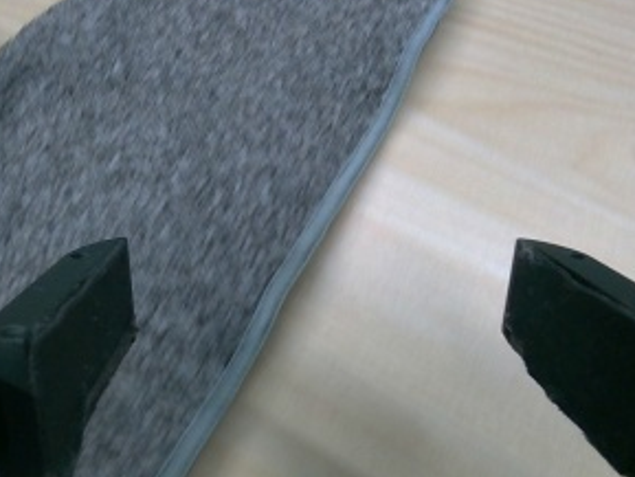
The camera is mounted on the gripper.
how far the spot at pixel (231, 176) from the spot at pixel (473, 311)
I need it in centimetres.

approximately 8.8 cm

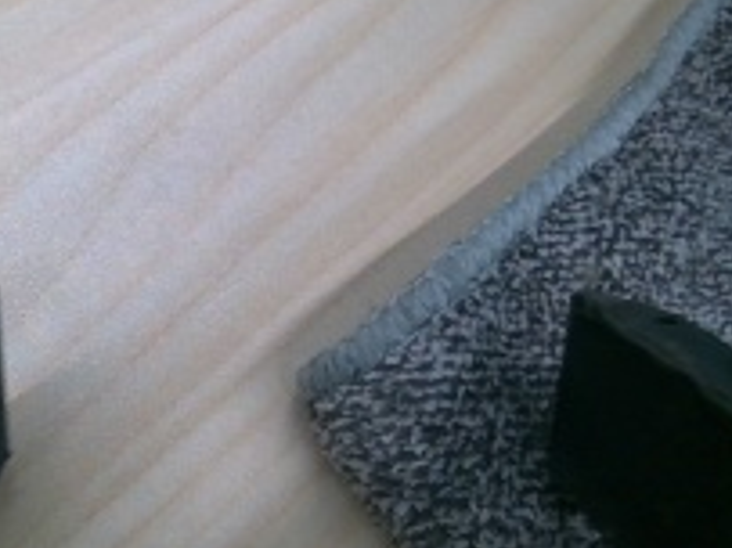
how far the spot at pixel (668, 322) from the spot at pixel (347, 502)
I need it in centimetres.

approximately 5.0 cm

